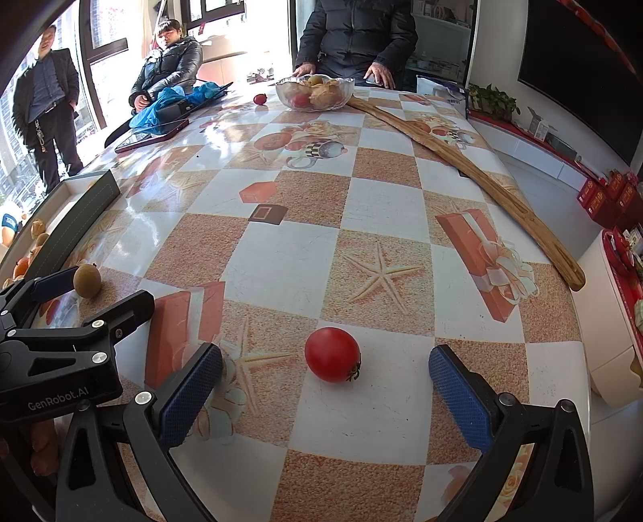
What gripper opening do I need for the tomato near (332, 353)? Around 1.0 inches across.
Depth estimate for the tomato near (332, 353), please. About 3.8 inches.
